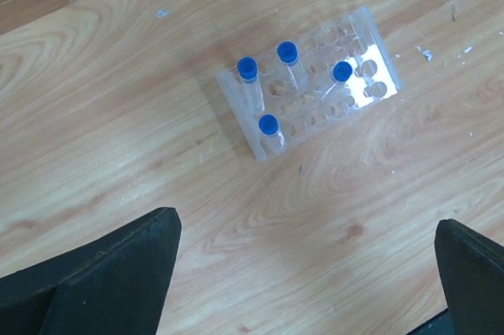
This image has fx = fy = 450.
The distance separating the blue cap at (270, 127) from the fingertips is 16 centimetres.
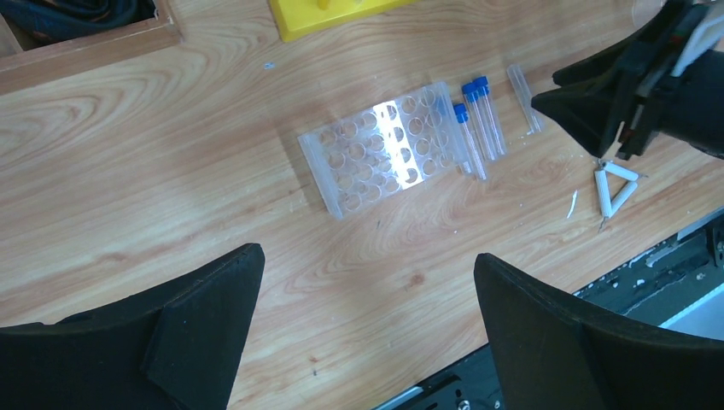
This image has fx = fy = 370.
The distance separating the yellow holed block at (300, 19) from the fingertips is 23 centimetres.
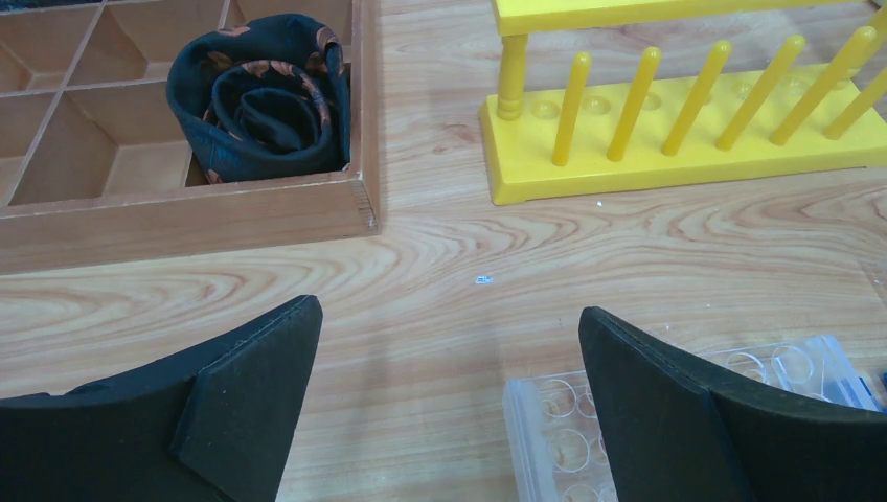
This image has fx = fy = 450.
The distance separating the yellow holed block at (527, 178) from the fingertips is 13 centimetres.
